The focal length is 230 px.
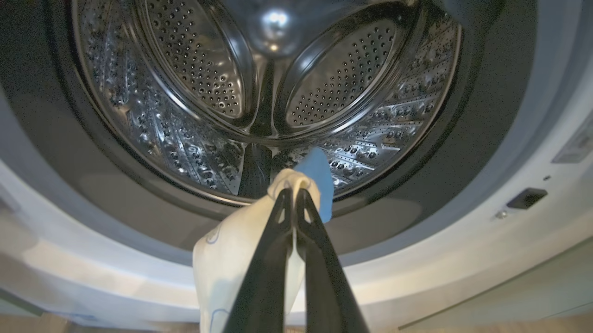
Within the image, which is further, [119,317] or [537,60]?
[119,317]

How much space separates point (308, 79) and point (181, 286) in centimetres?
39.3

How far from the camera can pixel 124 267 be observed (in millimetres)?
217

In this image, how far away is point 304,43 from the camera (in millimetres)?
389

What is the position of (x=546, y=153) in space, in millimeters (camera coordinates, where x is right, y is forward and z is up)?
(154, 130, 5)

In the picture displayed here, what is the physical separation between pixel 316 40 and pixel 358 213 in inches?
11.82

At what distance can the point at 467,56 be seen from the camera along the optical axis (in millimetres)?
171

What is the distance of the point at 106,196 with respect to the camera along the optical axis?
0.18 m

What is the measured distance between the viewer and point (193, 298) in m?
0.27

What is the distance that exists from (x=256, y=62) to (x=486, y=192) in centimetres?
39.4

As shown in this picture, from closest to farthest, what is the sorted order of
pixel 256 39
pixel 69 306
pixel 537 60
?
pixel 537 60 → pixel 69 306 → pixel 256 39

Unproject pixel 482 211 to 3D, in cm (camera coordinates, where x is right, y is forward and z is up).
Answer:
(14.9, 17.5, -4.0)

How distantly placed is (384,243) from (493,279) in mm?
154

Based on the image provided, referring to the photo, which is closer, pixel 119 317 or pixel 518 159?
pixel 518 159

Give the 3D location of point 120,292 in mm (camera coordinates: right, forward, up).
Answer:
(-187, 231, -139)

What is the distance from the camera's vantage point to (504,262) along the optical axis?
210 millimetres

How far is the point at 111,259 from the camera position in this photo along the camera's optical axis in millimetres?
206

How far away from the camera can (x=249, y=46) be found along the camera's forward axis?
15.84 inches

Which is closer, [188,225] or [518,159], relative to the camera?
[518,159]

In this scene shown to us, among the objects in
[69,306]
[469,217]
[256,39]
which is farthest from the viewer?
[256,39]

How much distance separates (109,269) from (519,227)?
38.7cm

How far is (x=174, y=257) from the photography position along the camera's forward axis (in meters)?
0.21
